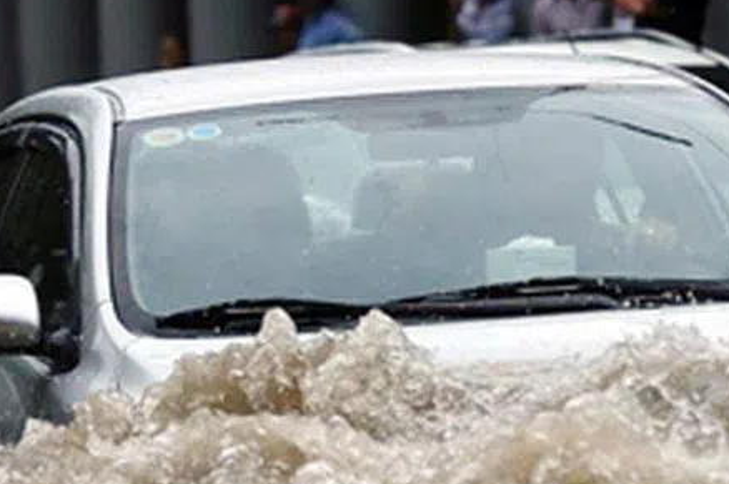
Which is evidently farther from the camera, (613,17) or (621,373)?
(613,17)

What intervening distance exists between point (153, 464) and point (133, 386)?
303 mm

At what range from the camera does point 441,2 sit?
45720 mm

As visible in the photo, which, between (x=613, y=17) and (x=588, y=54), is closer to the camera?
(x=588, y=54)

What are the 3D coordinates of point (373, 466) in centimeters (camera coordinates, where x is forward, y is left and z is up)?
(882, -2, -44)

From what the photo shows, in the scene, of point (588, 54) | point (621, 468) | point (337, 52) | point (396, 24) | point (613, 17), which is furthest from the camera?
point (396, 24)

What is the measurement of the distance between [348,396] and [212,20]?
2778cm

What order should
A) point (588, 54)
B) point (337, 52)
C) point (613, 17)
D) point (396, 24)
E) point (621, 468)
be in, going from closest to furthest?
point (621, 468) < point (588, 54) < point (337, 52) < point (613, 17) < point (396, 24)

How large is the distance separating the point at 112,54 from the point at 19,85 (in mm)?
5900

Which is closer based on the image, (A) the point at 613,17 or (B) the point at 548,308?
(B) the point at 548,308

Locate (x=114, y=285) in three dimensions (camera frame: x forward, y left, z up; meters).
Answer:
(9.55, 0.53, -0.09)

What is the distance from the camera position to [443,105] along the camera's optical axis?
10.2 metres

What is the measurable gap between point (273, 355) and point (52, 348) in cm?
68

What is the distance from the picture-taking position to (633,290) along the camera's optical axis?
9.46 m

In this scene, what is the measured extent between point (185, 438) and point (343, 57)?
2.61 m

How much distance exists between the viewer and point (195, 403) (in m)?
8.98

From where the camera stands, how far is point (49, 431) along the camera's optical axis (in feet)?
29.7

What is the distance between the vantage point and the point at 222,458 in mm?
8888

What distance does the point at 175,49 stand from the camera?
34754 mm

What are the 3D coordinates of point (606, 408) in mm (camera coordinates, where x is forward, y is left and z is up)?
(8735, -469, -323)

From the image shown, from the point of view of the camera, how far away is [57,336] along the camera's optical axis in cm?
955

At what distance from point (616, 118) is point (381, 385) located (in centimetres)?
161

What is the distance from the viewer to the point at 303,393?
897 cm
